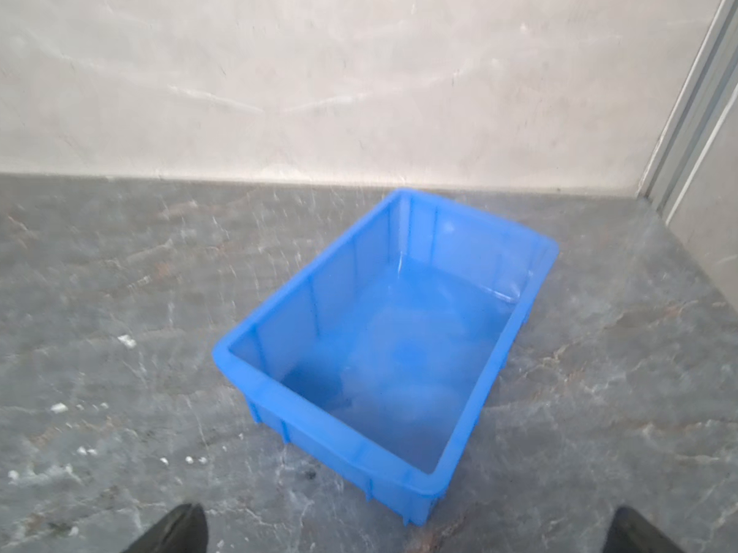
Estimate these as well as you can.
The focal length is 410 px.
The forward offset of the blue bin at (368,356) from the gripper's fingertips along the tool axis is 0.174 meters.
To reach the blue bin, the hand has to go left.
